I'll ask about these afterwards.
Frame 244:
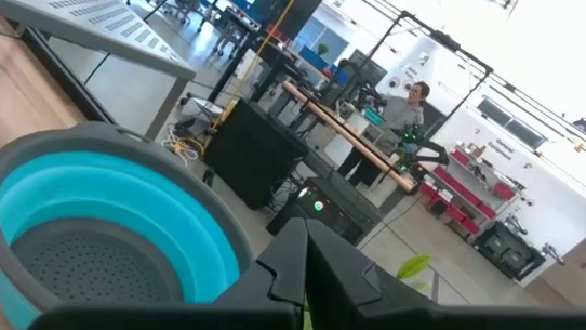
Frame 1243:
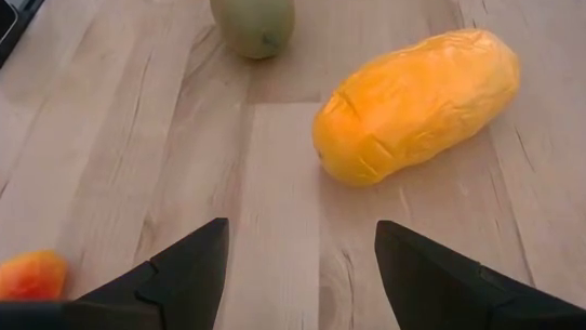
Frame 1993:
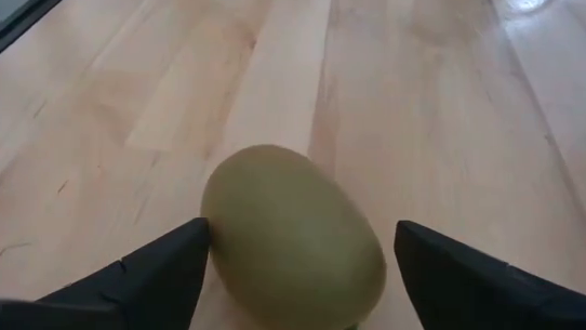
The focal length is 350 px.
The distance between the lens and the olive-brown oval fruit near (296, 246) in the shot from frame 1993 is 0.09m.
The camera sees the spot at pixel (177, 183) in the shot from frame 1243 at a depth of 0.19m.
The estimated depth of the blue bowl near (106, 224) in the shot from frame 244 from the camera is 0.30m.
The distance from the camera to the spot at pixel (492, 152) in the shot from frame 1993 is 0.20m.
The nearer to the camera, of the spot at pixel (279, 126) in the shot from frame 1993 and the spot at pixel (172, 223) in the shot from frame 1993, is the spot at pixel (172, 223) in the shot from frame 1993.
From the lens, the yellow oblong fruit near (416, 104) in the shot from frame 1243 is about 0.15m away.
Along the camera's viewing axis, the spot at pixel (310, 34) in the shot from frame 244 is 4.41m out.
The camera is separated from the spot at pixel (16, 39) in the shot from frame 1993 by 0.22m.
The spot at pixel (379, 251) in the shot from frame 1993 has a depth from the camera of 0.10m.
